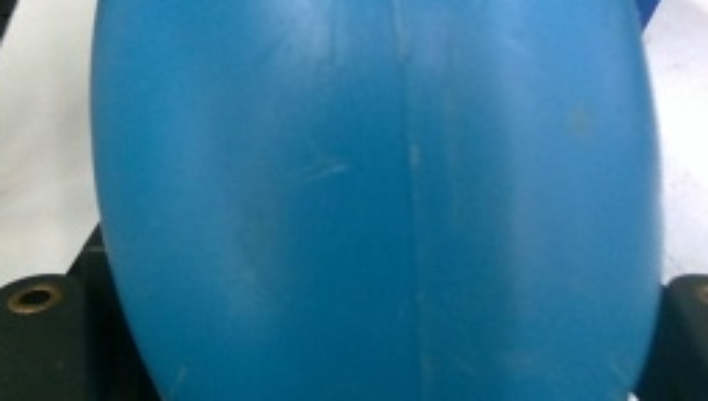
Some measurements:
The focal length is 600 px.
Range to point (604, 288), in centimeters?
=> It's about 6.4 centimeters away.
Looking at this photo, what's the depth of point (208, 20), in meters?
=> Maybe 0.055 meters.
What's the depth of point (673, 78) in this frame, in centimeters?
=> Roughly 35.5 centimeters.
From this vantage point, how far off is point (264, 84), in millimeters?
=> 55 millimeters.
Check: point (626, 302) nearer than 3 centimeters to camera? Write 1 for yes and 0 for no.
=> 0
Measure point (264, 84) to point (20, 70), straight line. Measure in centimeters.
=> roughly 34.6 centimeters
